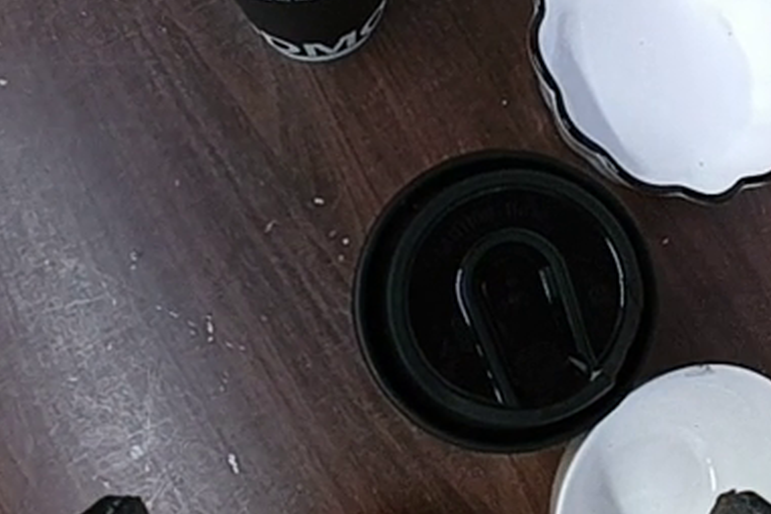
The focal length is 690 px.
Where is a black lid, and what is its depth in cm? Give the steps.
Position in the image: (504, 298)
Edge pixels: (355, 302), (652, 302)
Apparent size = 652 - 355 = 297 px
Physical size ~ 8.3 cm
Depth = focal length * physical size / apparent size = 690 * 8.3 / 297 = 19.3 cm
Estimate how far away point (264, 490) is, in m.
0.279
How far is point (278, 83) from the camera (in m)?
0.316
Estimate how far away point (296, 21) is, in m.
0.255
